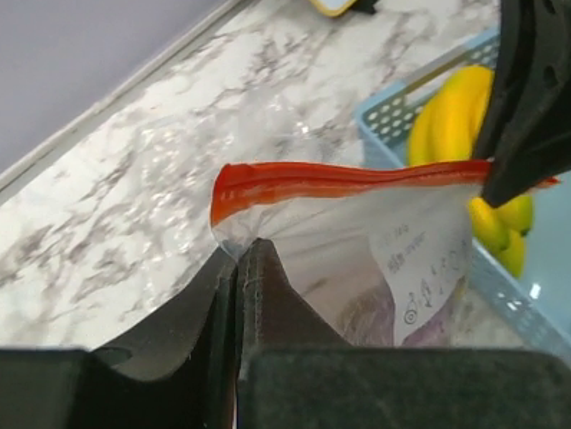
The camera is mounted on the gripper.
Find the distance between the spot at (3, 152) and the camera. Reply in plain English.
25.5 inches, roughly.
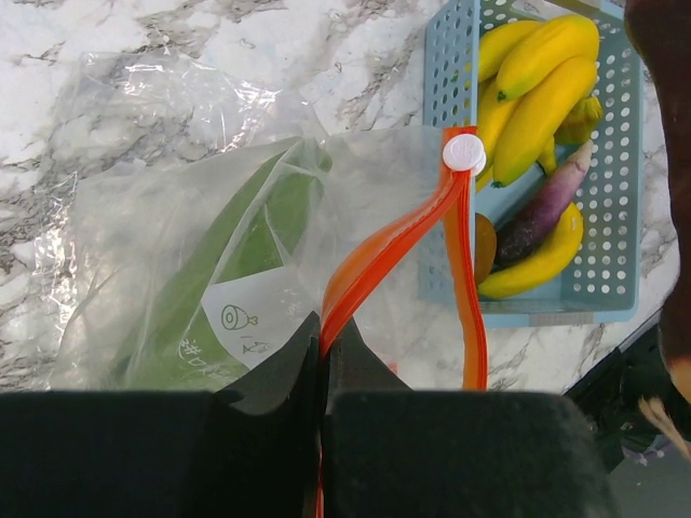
Find the distance between the spot at (146, 158) and the camera. Reply in plain English.
12.1 inches, roughly.
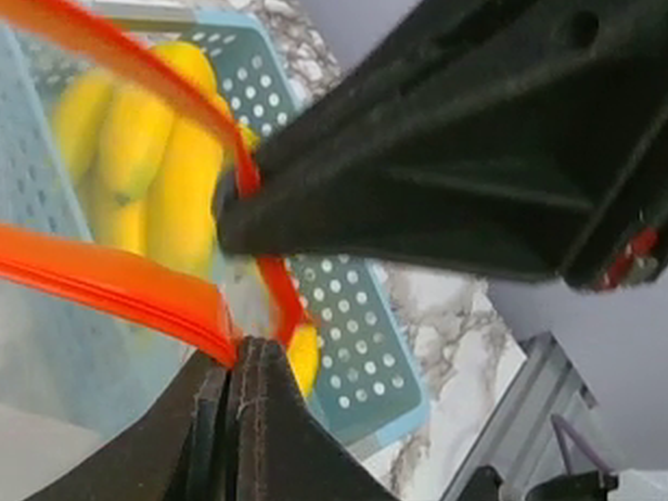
Find the distance between the spot at (163, 135) and the camera. Reply in plain English.
17.8 inches, roughly.
